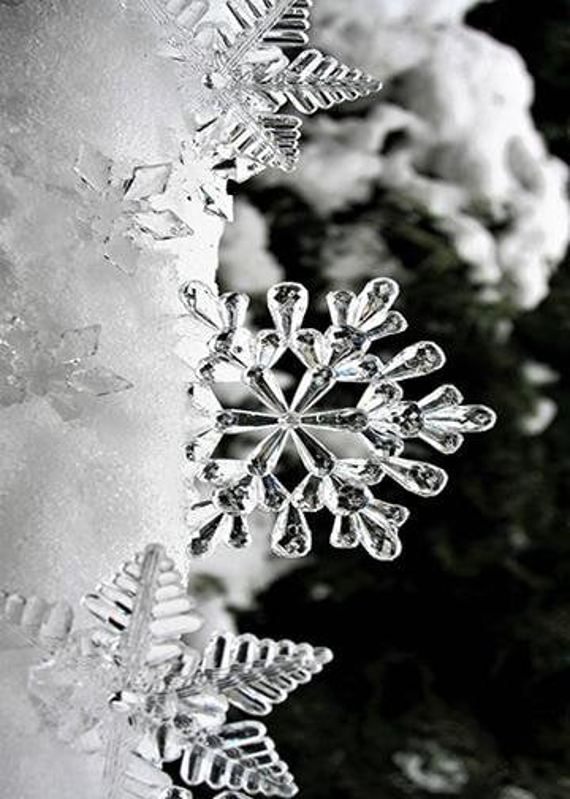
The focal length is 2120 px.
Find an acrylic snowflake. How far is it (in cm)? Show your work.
Pixel: (315, 419)
Edge pixels: (198, 425), (493, 412)
Size in the image = √((493 − 198)² + (425 − 412)²) = 295 px
True size ≈ 7.1 cm
Depth = focal length × true size ÷ size in the image = 2120 × 7.1 ÷ 295 = 51.0 cm
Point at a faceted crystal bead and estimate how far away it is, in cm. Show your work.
Pixel: (338, 420)
Edge pixels: (301, 419), (368, 420)
Size in the image = √((368 − 301)² + (420 − 419)²) = 67 px
True size ≈ 1.6 cm
Depth = focal length × true size ÷ size in the image = 2120 × 1.6 ÷ 67 = 50.6 cm
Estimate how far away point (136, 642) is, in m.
0.478
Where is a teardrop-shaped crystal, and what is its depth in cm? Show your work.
Pixel: (464, 419)
Edge pixels: (429, 417), (496, 419)
Size in the image = √((496 − 429)² + (419 − 417)²) = 67 px
True size ≈ 1.6 cm
Depth = focal length × true size ÷ size in the image = 2120 × 1.6 ÷ 67 = 50.6 cm
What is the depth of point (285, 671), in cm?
48.6
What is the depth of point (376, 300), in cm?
51.5
